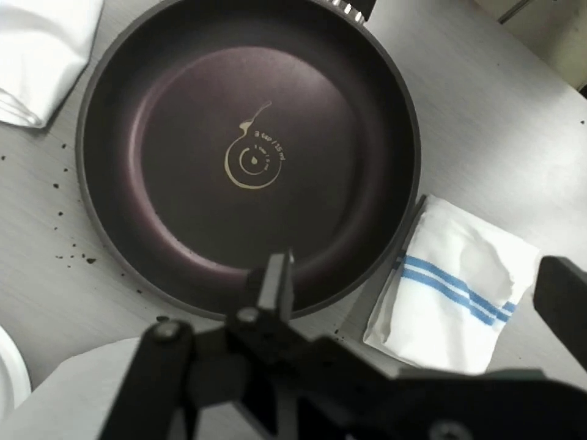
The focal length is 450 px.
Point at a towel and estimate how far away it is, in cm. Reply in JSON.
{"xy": [461, 278], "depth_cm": 50.0}
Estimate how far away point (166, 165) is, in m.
0.451
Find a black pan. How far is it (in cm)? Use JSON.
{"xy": [249, 132], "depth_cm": 46.6}
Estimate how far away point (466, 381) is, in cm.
9.6
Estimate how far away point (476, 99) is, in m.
0.507
